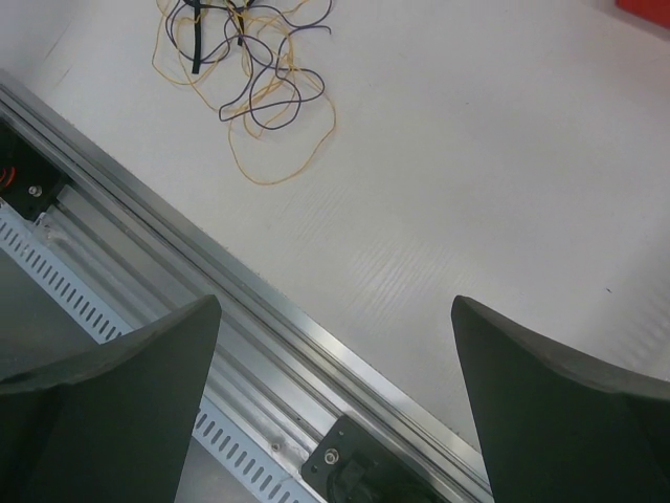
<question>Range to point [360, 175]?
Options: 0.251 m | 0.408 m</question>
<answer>0.408 m</answer>
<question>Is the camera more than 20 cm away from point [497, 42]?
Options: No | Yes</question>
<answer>Yes</answer>
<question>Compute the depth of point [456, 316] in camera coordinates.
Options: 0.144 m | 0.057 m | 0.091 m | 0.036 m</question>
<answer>0.144 m</answer>
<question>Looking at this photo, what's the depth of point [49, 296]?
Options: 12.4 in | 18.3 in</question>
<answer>18.3 in</answer>
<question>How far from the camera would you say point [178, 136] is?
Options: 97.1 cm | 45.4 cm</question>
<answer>45.4 cm</answer>
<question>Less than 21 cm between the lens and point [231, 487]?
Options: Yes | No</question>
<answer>No</answer>
